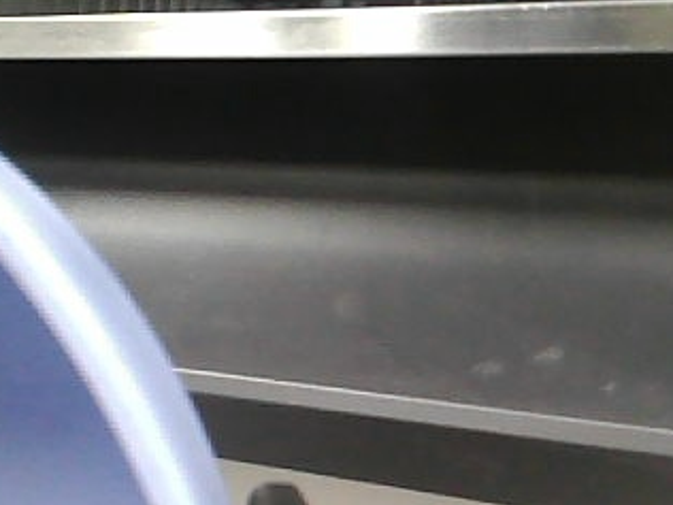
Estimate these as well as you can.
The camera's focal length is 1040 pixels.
In this photo, of the spot at 33,150 and the spot at 533,386, the more distant one is the spot at 33,150.
The depth of the spot at 324,275 is 14 inches.
Given the spot at 62,180 and the spot at 605,220, the farther one from the lens is the spot at 62,180.
In camera coordinates, the spot at 222,152 has a depth of 15 inches.
The straight-line distance between the spot at 324,275 and the spot at 465,250 is 2 inches.
Relative to the camera, the spot at 465,250 sits at a depth of 14 inches.
